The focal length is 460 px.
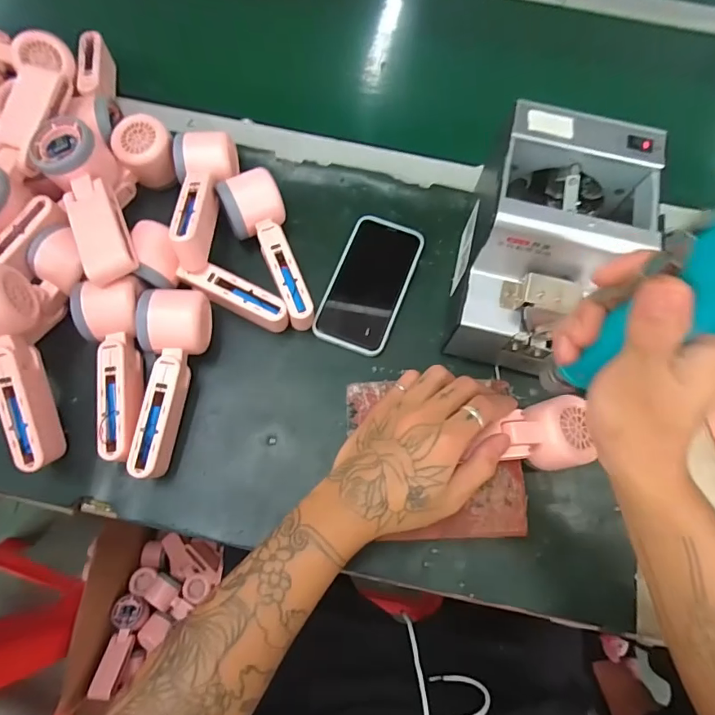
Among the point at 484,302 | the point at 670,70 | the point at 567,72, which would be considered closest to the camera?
the point at 484,302

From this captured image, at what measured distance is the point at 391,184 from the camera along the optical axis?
0.510 metres

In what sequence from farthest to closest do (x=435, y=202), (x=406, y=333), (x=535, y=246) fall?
(x=435, y=202) → (x=406, y=333) → (x=535, y=246)

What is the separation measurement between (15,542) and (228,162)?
41.69 inches

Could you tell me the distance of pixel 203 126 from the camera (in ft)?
1.781

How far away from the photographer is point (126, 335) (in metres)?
0.419

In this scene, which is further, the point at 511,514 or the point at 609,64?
the point at 609,64

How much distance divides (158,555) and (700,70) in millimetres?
1306

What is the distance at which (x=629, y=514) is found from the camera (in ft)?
0.973

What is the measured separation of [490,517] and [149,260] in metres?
0.375

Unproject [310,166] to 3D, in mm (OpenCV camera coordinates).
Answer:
(-52, -214, 517)

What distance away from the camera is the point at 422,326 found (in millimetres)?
460

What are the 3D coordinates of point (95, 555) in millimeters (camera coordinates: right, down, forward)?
(-488, 369, 864)

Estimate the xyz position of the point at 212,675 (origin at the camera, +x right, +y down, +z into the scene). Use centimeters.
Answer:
(-9.3, 20.5, 29.9)

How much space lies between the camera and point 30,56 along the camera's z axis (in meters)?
0.474

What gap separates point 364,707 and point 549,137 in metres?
0.601

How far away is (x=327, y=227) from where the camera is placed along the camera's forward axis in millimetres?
517

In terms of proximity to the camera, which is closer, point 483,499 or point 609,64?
point 483,499

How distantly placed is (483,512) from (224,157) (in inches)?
16.22

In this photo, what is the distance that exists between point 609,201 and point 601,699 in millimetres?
1056

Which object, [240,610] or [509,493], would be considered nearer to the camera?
[240,610]

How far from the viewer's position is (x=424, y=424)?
0.340 meters

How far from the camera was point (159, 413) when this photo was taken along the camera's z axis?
39.3cm
